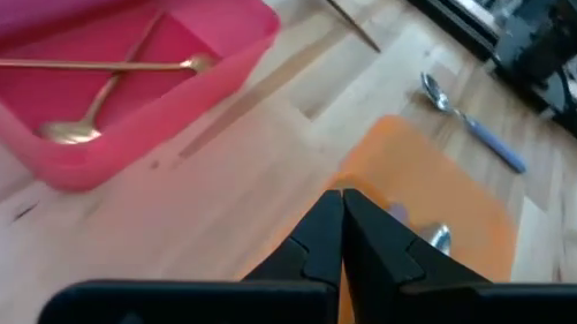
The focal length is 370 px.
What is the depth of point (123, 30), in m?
0.29
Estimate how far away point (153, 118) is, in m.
0.21
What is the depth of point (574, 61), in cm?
50.0
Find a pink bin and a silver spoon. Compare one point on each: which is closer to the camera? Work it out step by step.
Pink bin: at (61, 1), depth ~ 25.1 cm
Silver spoon: at (432, 91), depth ~ 42.6 cm
Compare the depths: 25.1 < 42.6
Closer to the camera: pink bin
